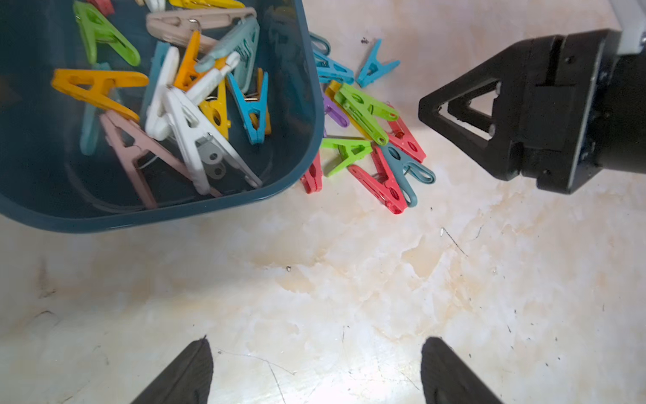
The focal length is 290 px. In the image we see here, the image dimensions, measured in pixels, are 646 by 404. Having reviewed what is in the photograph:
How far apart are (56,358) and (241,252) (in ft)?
0.37

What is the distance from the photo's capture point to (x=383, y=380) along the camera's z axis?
0.22 m

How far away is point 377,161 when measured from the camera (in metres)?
0.25

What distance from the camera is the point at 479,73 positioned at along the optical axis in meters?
0.17

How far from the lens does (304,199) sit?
22.1 cm

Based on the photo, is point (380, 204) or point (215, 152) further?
point (380, 204)

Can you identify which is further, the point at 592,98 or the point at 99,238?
the point at 99,238

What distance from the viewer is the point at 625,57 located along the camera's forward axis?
0.14m

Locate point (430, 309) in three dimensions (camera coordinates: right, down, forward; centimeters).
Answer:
(8.8, 8.3, 24.4)

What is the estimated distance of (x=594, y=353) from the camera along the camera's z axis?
11.92 inches

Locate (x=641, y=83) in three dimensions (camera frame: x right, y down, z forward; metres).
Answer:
(0.139, -0.048, 0.130)

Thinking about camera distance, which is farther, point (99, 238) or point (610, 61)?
point (99, 238)

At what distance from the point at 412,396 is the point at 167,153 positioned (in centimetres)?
23.9

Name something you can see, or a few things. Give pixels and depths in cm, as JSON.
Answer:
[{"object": "dark teal storage box", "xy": [122, 219], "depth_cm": 12.0}]

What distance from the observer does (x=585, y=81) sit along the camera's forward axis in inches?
5.09

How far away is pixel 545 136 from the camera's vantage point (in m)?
0.14

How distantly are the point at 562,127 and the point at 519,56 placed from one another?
0.04 m

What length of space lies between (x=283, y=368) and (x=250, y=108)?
16.9cm
